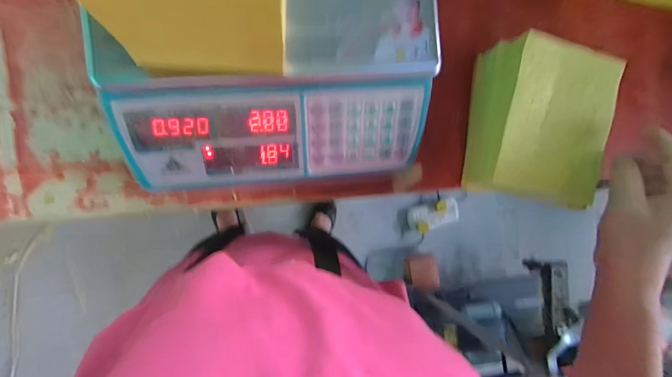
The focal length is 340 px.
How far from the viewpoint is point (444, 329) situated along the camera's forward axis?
100.8cm

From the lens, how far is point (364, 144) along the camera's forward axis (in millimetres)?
354

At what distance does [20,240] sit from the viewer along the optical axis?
3.615 ft

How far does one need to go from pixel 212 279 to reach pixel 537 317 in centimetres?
135.9

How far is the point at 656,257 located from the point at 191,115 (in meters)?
0.417

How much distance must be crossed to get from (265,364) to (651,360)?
0.328 metres

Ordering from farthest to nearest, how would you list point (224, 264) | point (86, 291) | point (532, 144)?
point (86, 291)
point (532, 144)
point (224, 264)

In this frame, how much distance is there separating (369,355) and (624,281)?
0.245 meters

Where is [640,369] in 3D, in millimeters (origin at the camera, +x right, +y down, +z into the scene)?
(263, 157, 292)

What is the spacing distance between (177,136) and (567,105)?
38.3cm

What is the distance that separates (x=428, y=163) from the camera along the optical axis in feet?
1.371

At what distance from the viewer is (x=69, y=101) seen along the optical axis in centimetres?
36.0

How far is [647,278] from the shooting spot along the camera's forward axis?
28.3 centimetres

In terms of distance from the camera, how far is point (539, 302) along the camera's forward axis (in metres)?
1.245

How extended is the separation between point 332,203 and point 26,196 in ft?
3.102

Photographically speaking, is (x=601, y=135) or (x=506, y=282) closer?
(x=601, y=135)

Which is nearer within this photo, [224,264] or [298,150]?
[224,264]

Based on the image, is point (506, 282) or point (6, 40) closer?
point (6, 40)

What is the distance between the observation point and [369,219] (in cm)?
134.7

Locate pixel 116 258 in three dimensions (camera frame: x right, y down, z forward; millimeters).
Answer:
(-765, 245, 1178)

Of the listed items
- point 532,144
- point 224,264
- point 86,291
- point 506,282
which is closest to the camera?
point 224,264

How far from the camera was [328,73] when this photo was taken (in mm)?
307

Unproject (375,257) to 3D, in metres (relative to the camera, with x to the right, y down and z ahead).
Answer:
(0.154, 0.273, 1.328)
